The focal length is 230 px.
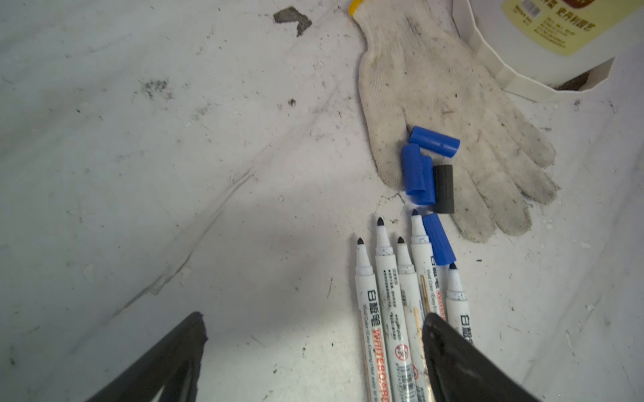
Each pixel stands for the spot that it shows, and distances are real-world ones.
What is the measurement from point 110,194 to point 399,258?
197 millimetres

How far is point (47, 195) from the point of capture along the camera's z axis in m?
0.143

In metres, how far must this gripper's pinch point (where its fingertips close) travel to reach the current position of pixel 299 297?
0.061

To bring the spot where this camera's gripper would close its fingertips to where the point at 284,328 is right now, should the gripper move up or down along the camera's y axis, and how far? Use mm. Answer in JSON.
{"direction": "down", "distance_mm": 29}

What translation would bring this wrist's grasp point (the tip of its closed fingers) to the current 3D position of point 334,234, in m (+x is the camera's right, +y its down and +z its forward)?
(0.014, -0.026, 0.070)

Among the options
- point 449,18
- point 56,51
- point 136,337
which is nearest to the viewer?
point 136,337

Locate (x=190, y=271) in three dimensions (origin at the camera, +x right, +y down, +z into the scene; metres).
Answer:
(-0.081, 0.044, 0.146)

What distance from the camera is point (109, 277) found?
139 millimetres

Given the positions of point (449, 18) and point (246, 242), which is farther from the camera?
point (449, 18)

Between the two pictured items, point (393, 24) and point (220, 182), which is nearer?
point (220, 182)

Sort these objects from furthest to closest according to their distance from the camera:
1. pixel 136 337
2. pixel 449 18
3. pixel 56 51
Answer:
pixel 449 18, pixel 56 51, pixel 136 337

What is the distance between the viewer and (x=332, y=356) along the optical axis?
149mm

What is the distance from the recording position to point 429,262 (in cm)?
15.6

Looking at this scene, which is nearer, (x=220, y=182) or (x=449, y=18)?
(x=220, y=182)

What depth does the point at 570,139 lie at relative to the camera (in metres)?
0.211

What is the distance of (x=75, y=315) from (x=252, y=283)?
10.2 cm

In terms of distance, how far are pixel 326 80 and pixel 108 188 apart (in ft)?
0.562

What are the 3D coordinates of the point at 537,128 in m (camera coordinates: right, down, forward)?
(0.204, -0.060, 0.208)

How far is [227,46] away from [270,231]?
141mm

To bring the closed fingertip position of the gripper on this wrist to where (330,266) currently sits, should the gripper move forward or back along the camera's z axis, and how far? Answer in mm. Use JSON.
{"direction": "forward", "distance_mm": 65}

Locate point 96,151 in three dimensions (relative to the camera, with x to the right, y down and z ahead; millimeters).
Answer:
(-147, -29, 152)

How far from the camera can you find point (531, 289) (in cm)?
17.7

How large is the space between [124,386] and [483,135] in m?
0.252

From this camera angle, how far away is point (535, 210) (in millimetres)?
191

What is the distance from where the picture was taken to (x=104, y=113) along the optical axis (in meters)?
0.157

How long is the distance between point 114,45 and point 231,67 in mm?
84

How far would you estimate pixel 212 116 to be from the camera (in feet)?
0.549
